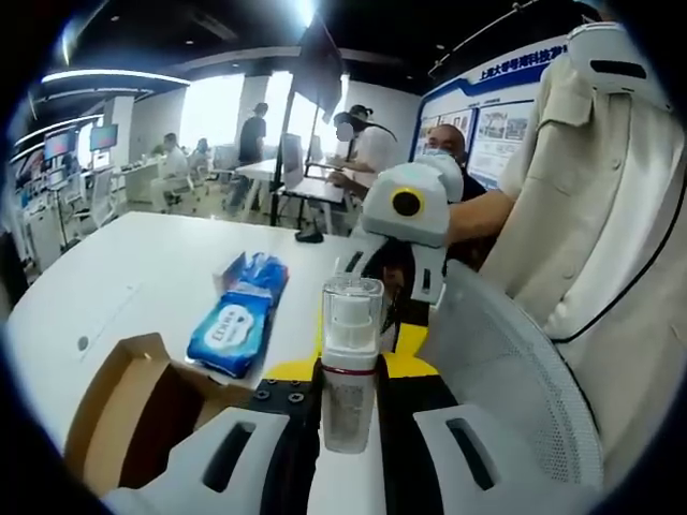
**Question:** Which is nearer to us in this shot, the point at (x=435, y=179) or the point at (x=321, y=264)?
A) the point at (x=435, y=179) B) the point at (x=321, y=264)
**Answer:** A

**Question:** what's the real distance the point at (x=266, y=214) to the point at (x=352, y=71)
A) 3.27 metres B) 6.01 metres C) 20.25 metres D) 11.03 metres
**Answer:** A

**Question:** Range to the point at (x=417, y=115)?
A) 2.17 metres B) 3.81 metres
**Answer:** B

